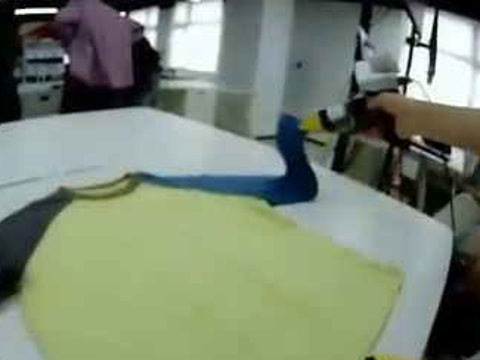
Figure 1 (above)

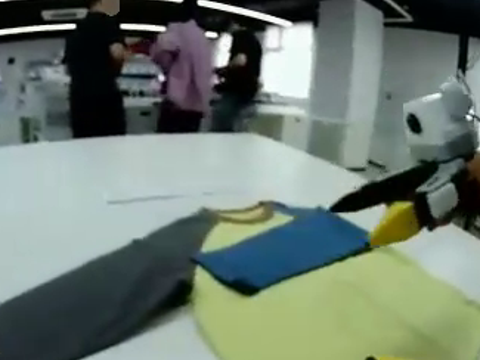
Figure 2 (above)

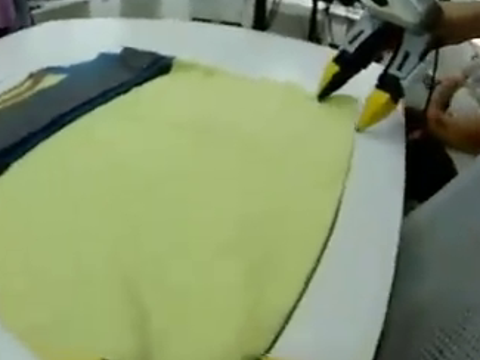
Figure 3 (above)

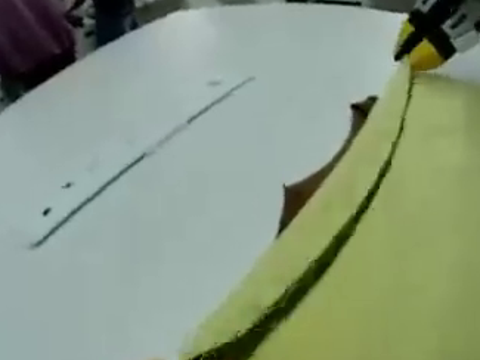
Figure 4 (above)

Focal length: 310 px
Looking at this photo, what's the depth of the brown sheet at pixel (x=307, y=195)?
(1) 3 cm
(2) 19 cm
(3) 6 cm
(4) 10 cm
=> 2
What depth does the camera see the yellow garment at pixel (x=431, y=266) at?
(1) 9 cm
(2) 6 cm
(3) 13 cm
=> 3
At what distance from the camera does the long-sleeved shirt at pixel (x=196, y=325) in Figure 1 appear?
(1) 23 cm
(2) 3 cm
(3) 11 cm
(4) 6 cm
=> 1
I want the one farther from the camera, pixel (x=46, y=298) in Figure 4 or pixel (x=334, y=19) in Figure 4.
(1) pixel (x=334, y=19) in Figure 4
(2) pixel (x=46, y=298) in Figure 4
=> 1
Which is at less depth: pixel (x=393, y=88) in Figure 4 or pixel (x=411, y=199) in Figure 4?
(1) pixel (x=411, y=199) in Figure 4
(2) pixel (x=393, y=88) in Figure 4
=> 1
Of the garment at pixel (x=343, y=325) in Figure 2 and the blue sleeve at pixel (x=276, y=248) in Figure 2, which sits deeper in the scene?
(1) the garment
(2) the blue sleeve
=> 2
